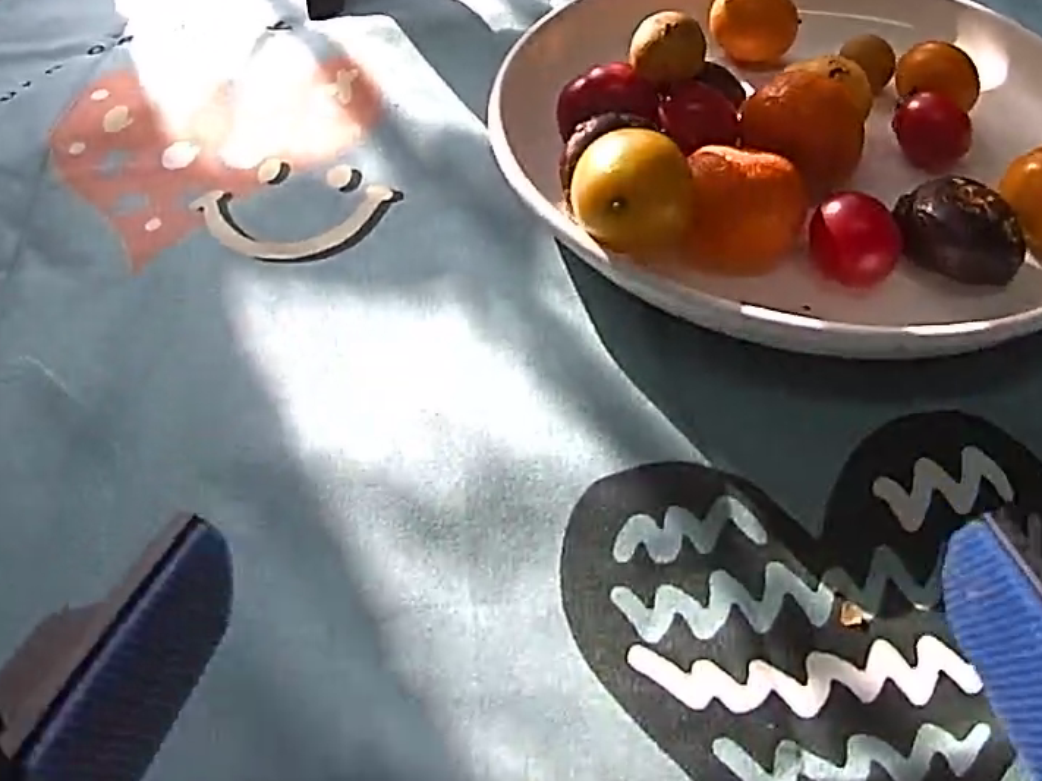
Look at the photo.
Which way would you flick the red cherry tomato near [858, 243], left or right from the camera's view, to widen its gap to the small red fruit near [604, 91]? right
Suppose someone mistakenly exchanged the positions of the red cherry tomato near [858, 243] and the small red fruit near [604, 91]. Would the small red fruit near [604, 91] end up on the right or left of the red cherry tomato near [858, 243] from this camera's view? right
